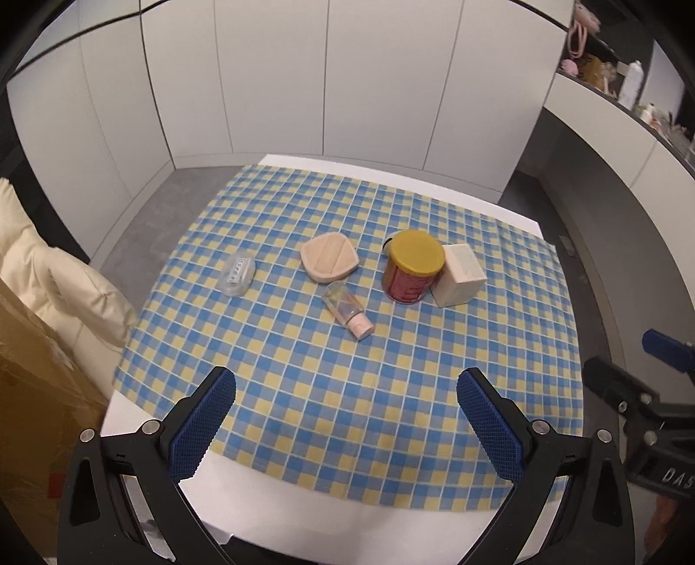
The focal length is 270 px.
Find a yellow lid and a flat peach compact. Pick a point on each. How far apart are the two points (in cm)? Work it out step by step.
Yellow lid: pixel (413, 272), depth ≈ 24.1 cm
Flat peach compact: pixel (329, 262), depth ≈ 29.1 cm
Difference across the image ≈ 8.2 cm
Depth difference = 29.1 − 24.1 = 5.0 cm
Straight-line distance = √(difference across the image² + depth difference²) = √(8.2² + 5.0²) = 9.6 cm
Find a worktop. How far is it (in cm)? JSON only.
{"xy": [304, 504], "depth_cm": 17.6}
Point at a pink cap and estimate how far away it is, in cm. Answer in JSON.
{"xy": [360, 326], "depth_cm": 24.9}
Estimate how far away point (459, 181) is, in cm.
111.9
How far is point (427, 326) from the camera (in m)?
0.277
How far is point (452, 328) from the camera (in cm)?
27.7
